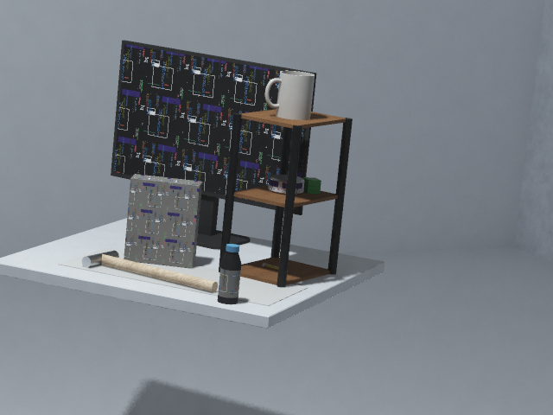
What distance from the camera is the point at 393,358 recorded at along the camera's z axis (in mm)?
7093

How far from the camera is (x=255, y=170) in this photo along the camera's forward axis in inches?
205.33

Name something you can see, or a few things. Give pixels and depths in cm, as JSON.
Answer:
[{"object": "cube", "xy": [312, 185], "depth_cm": 499.9}, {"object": "mug", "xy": [293, 95], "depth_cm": 487.7}]

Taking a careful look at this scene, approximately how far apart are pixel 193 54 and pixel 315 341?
2.155 meters

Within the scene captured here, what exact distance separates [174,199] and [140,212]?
0.089m

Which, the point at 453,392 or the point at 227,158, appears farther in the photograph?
the point at 453,392

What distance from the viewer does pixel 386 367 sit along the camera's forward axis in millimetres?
6973

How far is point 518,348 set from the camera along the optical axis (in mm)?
7391

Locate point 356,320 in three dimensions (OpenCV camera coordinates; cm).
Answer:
(29.0, 40.9, 756.9)

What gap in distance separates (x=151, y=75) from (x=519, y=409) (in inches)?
76.79

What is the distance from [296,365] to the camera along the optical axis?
688.4 centimetres

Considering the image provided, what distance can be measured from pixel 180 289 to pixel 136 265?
0.148 metres

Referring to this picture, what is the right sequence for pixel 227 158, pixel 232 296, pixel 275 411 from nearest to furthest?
pixel 232 296 → pixel 227 158 → pixel 275 411

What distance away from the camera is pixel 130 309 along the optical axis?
7.393 metres

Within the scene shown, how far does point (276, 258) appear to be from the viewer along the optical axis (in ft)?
16.850

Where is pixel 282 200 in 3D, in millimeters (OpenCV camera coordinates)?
(15, -17, 4890)

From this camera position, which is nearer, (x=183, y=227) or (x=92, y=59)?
(x=183, y=227)

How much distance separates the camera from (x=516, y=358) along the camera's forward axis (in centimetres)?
725.5
